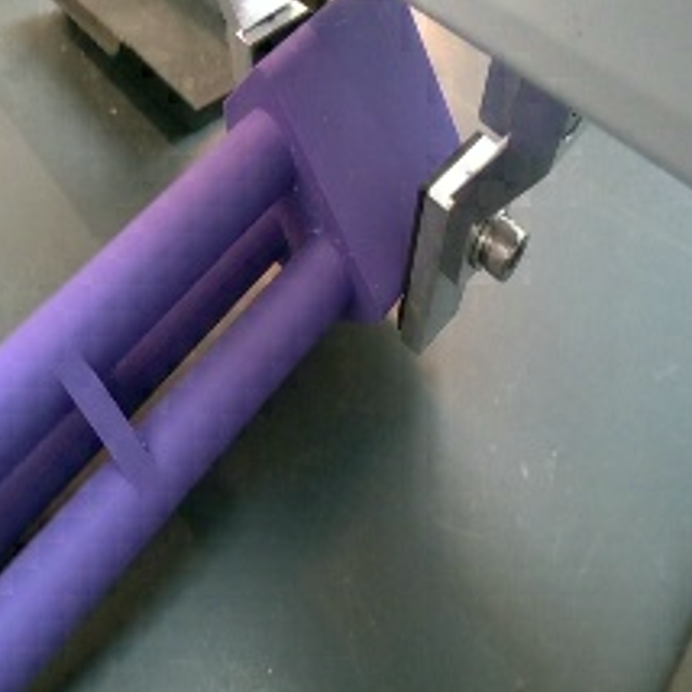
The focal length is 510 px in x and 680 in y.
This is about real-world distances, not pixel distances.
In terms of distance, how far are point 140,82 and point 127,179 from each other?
56 millimetres

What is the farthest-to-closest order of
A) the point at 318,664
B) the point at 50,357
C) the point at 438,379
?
the point at 438,379, the point at 318,664, the point at 50,357

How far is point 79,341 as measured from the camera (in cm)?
9.3

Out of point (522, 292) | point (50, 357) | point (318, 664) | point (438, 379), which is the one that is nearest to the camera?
point (50, 357)

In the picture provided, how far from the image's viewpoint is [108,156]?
197 mm

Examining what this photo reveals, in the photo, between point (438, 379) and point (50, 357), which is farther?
point (438, 379)

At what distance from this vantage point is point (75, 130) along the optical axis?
0.205 meters

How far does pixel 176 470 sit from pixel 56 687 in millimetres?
45

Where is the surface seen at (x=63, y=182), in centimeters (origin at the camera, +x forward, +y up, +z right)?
(18.7, 4.7, -10.9)

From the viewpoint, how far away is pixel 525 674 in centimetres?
11.5

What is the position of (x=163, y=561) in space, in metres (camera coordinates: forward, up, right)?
(0.121, -0.039, -0.044)

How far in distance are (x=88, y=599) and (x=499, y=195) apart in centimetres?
10.4

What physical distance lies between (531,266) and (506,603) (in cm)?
9.4

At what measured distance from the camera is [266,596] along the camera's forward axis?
0.119 metres

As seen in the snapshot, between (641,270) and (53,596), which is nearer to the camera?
(53,596)

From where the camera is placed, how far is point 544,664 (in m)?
0.117

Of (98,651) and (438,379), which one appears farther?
(438,379)

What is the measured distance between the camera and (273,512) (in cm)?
12.9

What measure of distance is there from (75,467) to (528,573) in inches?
4.31

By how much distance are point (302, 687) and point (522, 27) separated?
10.2 cm

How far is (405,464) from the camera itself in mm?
139

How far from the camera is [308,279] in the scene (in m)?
0.117

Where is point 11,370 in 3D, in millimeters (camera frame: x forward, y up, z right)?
(88, -3, -61)
